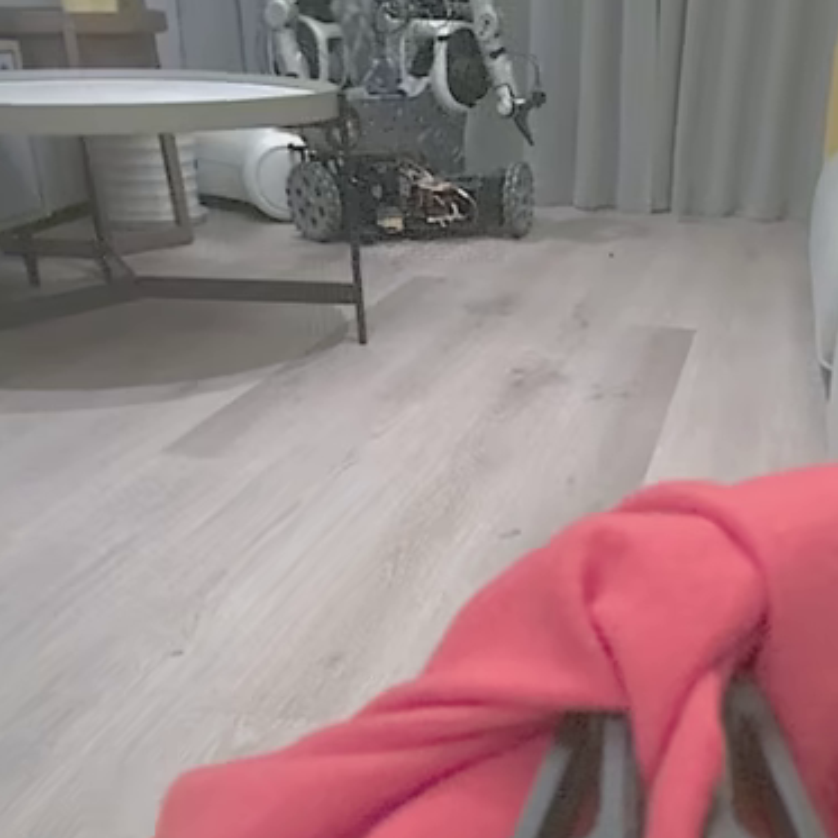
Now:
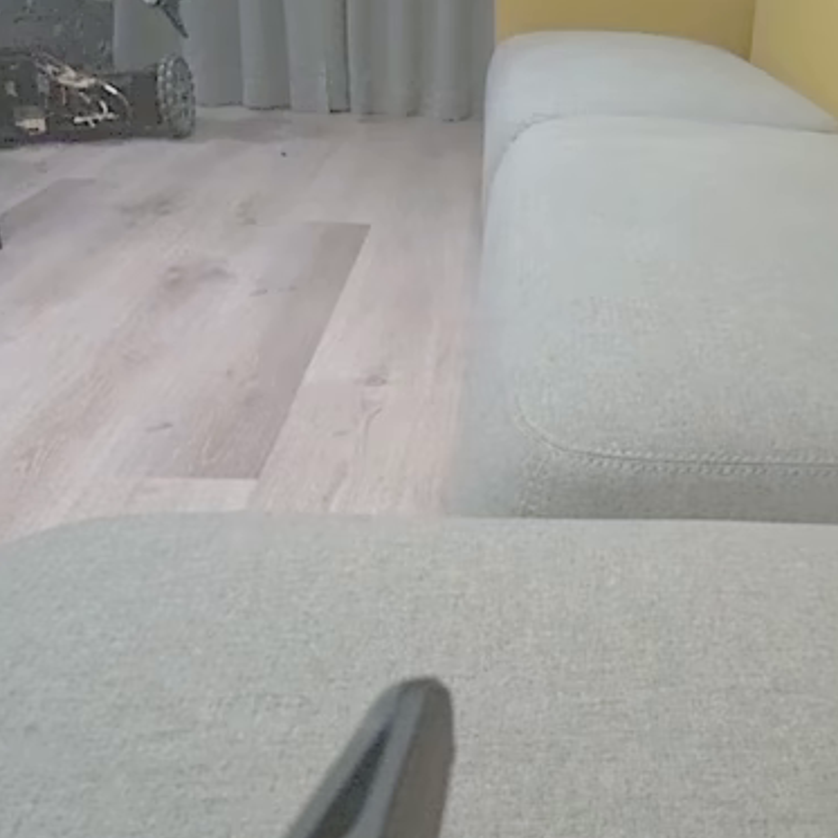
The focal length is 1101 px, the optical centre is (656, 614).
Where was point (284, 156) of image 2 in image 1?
[612, 256]
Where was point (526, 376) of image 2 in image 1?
out of view
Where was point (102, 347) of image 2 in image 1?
[455, 447]
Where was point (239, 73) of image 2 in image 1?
[572, 174]
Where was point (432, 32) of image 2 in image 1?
[756, 137]
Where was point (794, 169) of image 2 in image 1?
out of view
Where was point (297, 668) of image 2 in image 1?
out of view
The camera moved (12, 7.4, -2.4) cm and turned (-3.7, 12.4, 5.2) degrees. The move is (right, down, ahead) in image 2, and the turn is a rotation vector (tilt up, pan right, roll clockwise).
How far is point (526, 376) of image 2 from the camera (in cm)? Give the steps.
In image 1: out of view, so can't triangulate
Depth ≈ 70.5 cm
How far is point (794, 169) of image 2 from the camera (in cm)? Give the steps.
In image 1: out of view, so can't triangulate
Depth ≈ 122.9 cm
